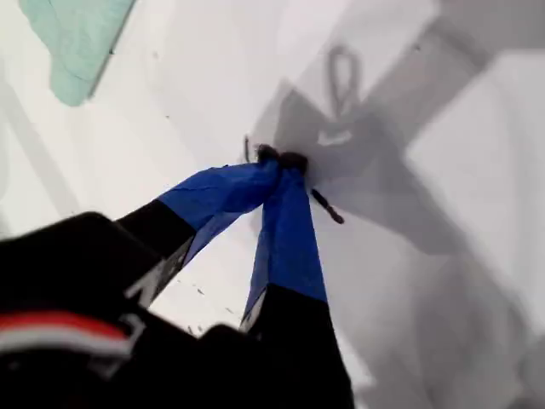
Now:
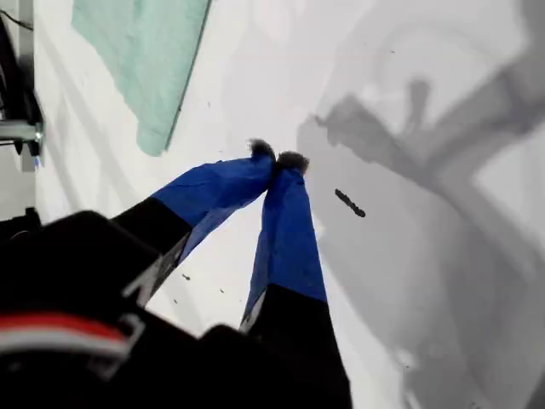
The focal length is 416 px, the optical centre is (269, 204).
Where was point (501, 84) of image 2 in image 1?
out of view
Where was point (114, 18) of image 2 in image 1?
out of view
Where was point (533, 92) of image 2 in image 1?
out of view
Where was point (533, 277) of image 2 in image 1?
out of view
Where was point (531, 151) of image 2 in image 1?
out of view
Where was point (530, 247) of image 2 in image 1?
out of view
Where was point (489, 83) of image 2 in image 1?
out of view
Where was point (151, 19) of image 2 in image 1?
out of view
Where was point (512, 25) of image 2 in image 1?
out of view
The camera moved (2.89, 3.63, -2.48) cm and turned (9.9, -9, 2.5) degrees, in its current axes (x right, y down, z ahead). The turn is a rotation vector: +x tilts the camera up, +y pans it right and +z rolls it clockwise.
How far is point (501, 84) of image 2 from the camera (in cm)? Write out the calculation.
Same point in image 1: out of view, so can't triangulate
Depth ≈ 11.9 cm
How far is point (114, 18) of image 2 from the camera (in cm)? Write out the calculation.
Same point in image 1: out of view, so can't triangulate
Depth ≈ 28.2 cm
